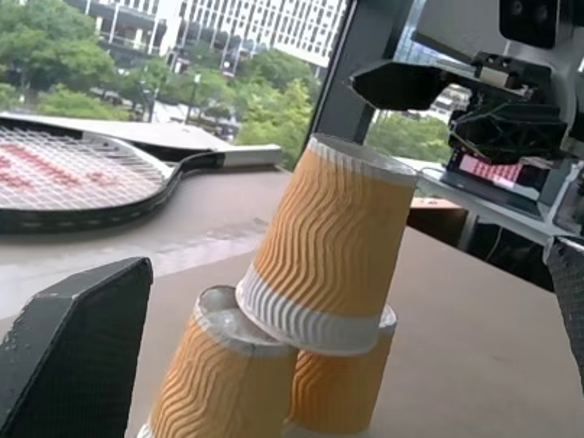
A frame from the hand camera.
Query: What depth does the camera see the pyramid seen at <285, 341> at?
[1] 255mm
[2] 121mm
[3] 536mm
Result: [1]
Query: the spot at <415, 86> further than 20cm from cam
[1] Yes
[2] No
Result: [1]
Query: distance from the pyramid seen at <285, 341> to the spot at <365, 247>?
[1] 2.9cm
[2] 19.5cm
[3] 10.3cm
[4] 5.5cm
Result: [4]
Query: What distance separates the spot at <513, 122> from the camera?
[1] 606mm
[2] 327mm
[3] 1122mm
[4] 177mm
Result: [2]
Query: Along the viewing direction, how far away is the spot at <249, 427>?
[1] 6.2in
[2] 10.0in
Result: [2]
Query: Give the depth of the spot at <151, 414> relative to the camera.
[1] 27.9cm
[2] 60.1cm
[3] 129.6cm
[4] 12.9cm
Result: [1]
